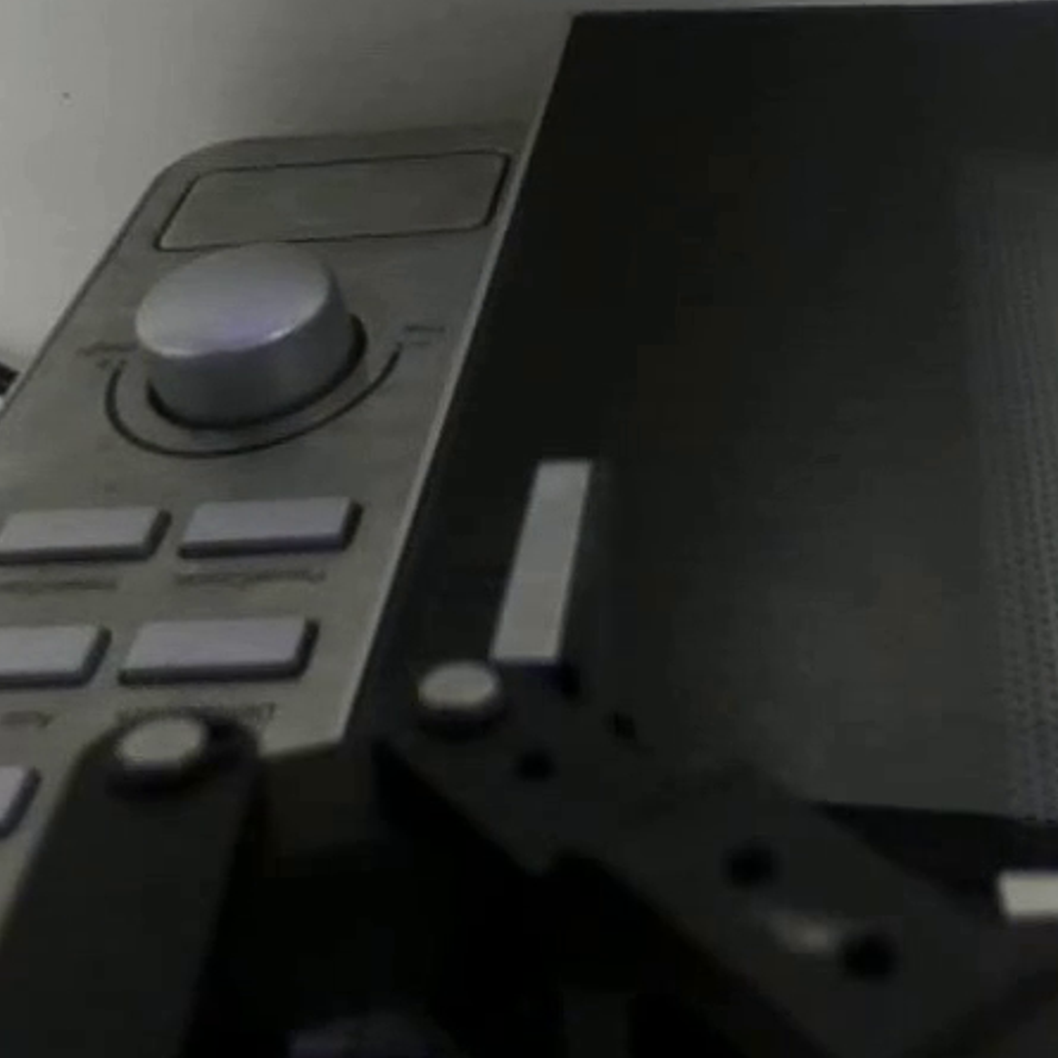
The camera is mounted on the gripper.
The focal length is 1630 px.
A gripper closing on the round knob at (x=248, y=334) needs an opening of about 2.9 centimetres.
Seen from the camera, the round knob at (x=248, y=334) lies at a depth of 23.7 centimetres.
